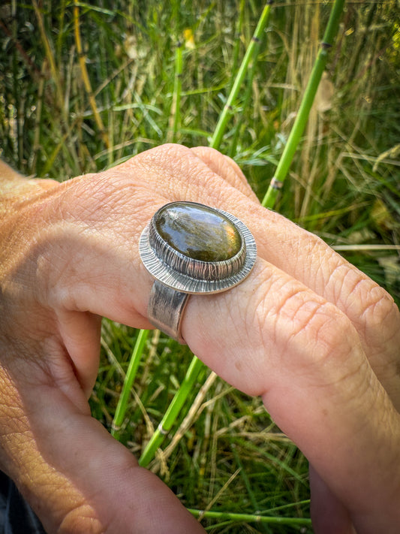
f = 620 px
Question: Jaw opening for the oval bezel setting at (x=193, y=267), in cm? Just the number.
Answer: 2.2

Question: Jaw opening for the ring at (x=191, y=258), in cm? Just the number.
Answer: 2.5

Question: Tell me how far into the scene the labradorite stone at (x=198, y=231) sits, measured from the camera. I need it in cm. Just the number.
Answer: 12.0

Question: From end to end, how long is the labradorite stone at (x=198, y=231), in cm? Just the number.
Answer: 1.7

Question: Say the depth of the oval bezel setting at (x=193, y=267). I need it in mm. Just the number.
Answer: 116

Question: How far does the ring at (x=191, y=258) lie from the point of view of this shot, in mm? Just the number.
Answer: 116

